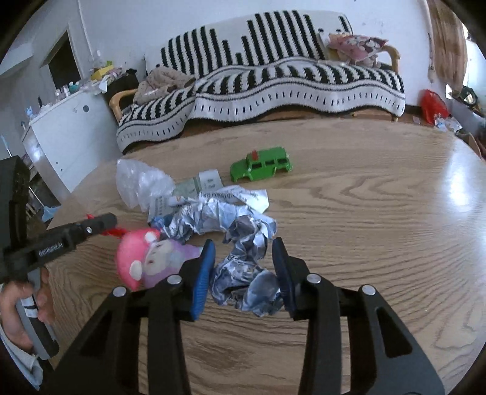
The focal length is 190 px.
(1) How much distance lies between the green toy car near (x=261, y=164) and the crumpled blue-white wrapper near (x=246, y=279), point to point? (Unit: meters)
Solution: roughly 0.154 m
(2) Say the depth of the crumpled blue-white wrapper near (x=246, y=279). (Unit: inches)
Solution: roughly 4.0 in
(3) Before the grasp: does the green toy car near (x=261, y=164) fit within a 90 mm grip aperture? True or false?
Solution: true
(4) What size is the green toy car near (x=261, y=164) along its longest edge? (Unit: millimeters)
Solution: roughly 78 mm
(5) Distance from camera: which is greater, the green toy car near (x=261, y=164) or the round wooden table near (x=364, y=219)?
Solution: the green toy car
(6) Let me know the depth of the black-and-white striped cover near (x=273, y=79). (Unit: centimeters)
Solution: roughly 69.2 cm
